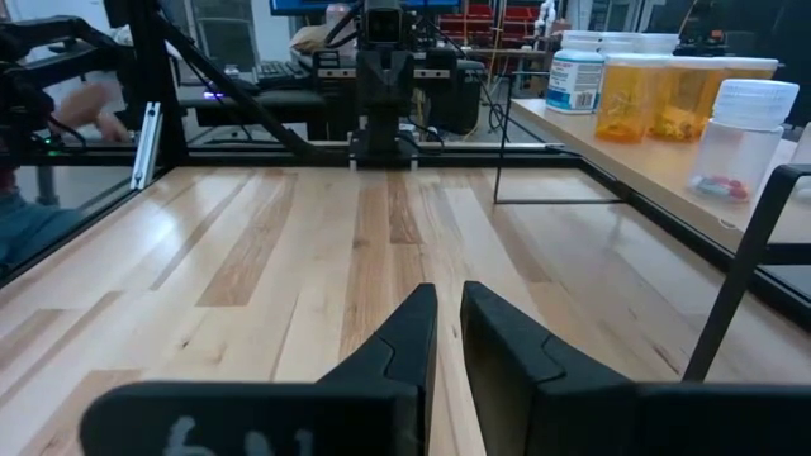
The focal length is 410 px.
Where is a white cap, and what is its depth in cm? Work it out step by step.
Position in the image: (755, 100)
Endpoints: (753, 129), (758, 79)
Span in the image = √((758 − 753)² + (129 − 79)²) = 50 px
Real span ≈ 2.6 cm
Depth = focal length × real span / span in the image = 410 × 2.6 / 50 = 21.3 cm
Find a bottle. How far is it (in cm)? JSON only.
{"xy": [741, 137], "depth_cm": 21.9}
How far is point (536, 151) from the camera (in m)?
0.790
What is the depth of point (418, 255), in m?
0.462
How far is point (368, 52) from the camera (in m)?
0.511
